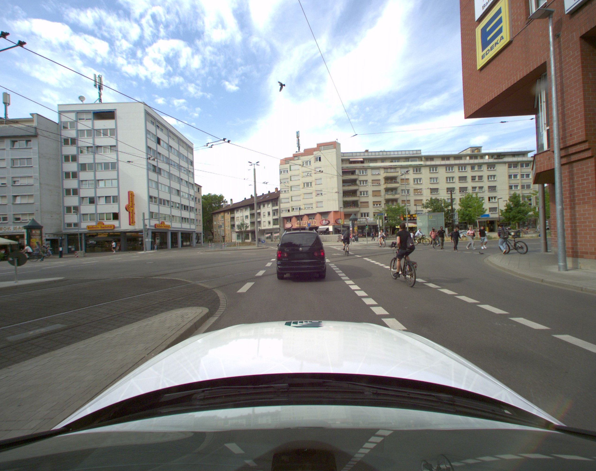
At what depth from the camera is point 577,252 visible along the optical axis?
301 inches

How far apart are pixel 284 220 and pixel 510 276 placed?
61.1 meters

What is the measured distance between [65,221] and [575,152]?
57.4m

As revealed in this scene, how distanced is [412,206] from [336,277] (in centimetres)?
5808

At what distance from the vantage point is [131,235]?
45195mm

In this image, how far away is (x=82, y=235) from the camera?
3909cm

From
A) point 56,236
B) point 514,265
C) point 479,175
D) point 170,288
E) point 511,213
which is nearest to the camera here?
point 170,288

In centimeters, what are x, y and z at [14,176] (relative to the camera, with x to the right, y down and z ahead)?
(-4372, -896, 3569)

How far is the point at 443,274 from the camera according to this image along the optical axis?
26.6ft

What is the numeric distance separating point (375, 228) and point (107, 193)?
58.9m

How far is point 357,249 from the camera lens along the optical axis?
22.0 metres

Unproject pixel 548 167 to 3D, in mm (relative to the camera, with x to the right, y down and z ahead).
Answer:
(9641, -2575, 8644)

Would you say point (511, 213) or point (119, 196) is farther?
point (511, 213)

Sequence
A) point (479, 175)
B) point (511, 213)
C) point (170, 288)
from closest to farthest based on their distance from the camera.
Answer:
point (170, 288)
point (511, 213)
point (479, 175)

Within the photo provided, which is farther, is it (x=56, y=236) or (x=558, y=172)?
(x=56, y=236)

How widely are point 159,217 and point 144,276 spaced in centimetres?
3731

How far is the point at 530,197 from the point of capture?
13.1 metres

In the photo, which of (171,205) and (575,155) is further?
(171,205)

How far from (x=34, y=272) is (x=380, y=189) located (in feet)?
195

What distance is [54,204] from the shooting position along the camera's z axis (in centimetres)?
3764

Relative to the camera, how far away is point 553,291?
18.7 feet

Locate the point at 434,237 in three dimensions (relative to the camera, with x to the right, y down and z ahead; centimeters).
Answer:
(1165, 15, 1931)

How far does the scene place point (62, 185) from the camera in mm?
38664
